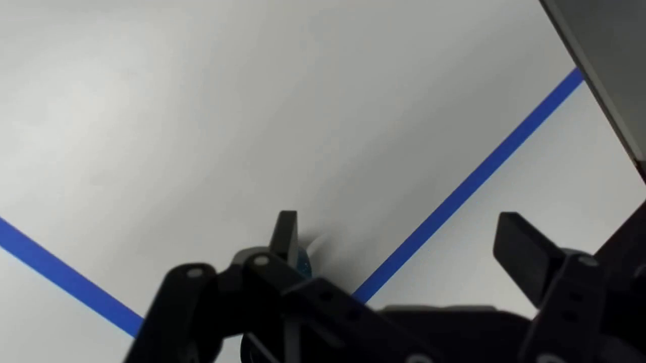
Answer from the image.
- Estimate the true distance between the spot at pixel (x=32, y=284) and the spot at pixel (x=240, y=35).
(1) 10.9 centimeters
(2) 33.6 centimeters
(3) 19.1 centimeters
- 2
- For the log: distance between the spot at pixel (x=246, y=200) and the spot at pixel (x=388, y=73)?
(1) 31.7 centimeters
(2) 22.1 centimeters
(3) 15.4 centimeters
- 2
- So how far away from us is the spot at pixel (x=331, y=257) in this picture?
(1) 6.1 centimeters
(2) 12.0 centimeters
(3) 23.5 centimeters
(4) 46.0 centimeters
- 4
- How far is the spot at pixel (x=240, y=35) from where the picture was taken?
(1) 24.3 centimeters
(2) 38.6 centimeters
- 2
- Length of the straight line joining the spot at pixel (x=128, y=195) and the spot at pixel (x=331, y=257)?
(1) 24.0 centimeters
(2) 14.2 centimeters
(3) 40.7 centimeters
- 1
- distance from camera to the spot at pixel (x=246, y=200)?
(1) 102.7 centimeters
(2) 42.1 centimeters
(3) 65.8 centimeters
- 2
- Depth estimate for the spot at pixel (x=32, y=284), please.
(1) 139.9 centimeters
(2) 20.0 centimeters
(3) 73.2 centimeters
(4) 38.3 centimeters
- 4
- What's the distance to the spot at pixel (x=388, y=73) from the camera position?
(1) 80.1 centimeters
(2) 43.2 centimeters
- 2
